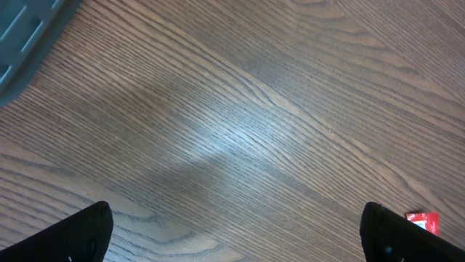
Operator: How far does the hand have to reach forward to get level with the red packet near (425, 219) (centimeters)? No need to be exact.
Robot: 14 cm
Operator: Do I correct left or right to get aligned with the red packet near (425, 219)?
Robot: Right
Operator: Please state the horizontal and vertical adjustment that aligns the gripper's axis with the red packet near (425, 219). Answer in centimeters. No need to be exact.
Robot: Right by 23 cm; down by 15 cm
